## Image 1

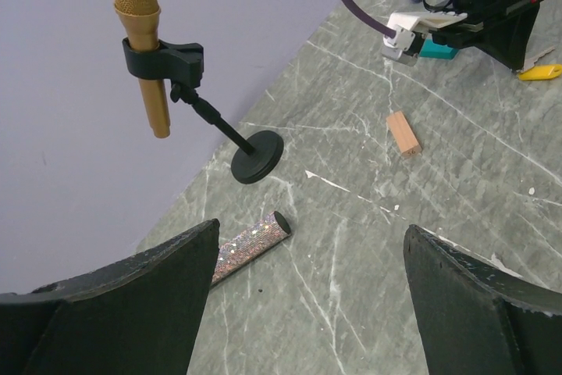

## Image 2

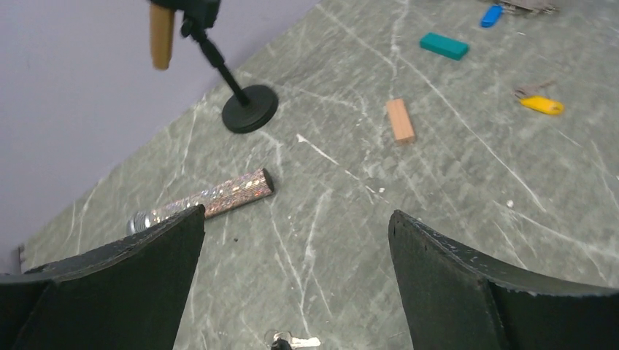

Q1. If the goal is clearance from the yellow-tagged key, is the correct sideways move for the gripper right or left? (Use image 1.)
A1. left

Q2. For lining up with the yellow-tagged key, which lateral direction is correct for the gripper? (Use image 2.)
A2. right

